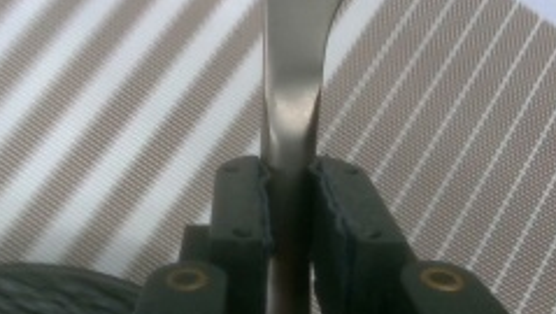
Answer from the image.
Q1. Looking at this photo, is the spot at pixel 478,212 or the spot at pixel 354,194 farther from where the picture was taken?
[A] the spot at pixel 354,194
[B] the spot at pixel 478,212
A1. [B] the spot at pixel 478,212

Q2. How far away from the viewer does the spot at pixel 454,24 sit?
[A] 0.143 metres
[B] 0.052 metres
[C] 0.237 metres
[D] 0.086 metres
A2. [C] 0.237 metres

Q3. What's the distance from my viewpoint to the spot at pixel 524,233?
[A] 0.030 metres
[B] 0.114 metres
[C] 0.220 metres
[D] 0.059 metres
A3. [C] 0.220 metres

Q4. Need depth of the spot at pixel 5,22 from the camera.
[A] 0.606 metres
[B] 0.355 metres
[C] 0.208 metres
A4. [C] 0.208 metres

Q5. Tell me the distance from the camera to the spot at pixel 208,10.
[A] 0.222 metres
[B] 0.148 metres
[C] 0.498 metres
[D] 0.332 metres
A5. [A] 0.222 metres

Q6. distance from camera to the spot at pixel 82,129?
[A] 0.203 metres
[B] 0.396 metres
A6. [A] 0.203 metres

